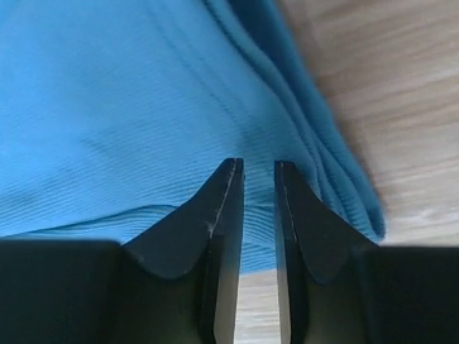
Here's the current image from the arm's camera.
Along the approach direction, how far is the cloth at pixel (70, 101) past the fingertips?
0.028 m
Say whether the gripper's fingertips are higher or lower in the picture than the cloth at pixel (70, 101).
lower
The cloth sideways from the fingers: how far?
0.064 m left
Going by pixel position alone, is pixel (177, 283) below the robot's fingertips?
yes
